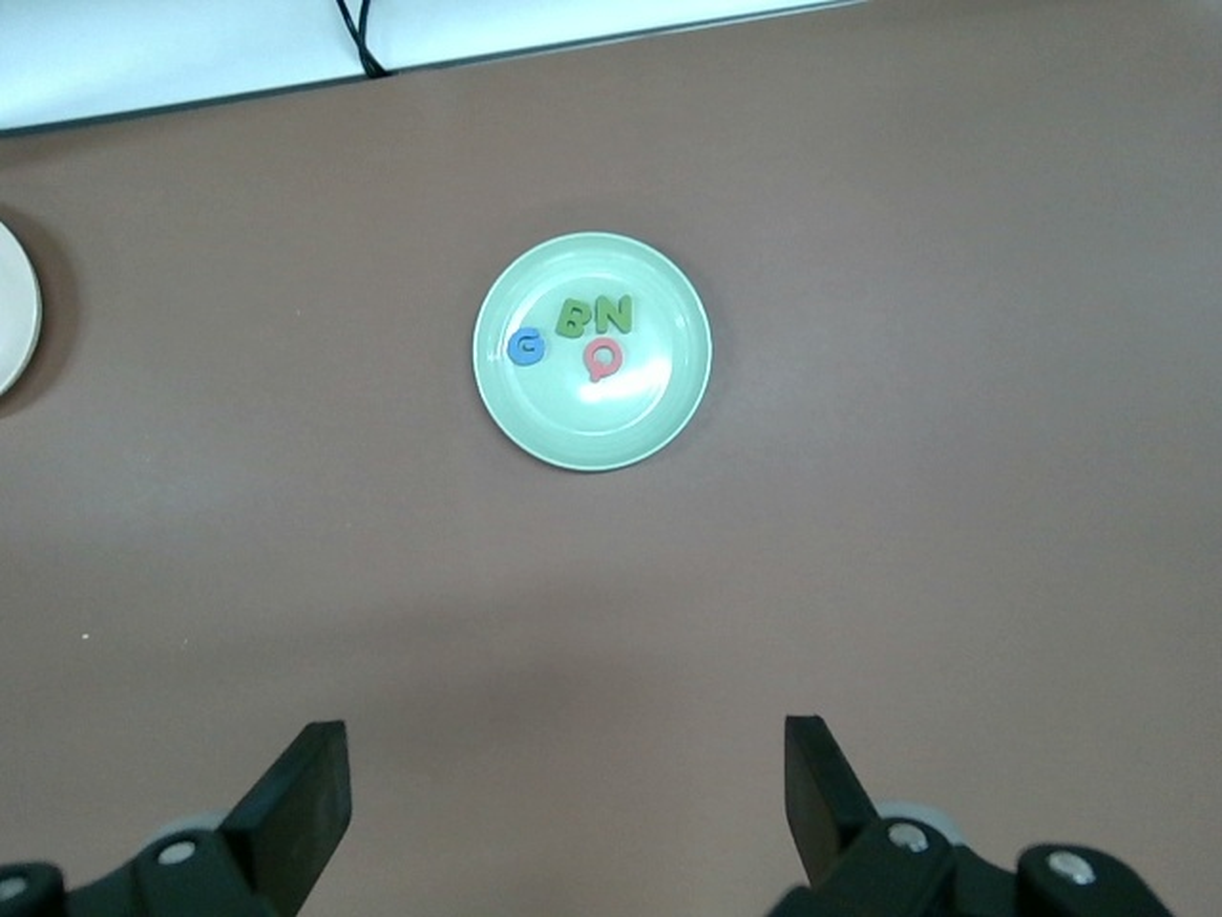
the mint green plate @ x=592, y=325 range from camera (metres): 0.634
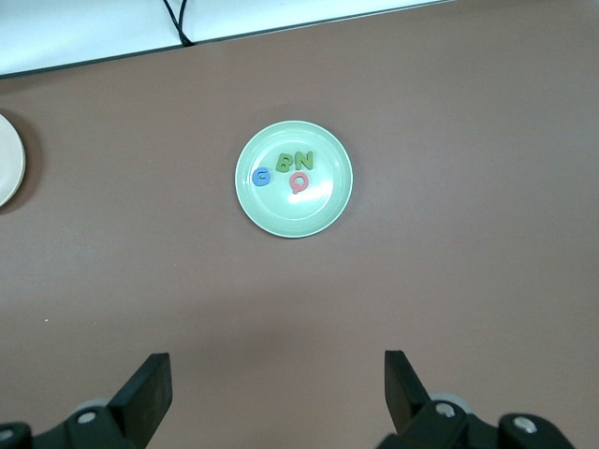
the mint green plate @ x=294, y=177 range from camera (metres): 0.630
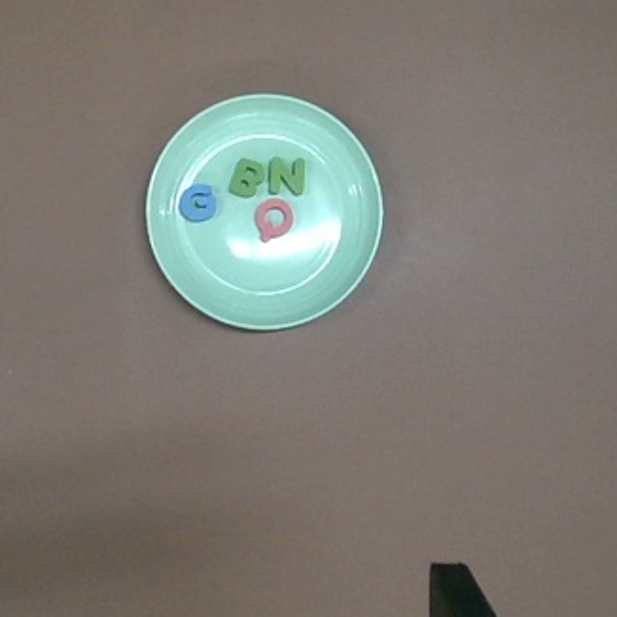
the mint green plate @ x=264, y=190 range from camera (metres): 0.633
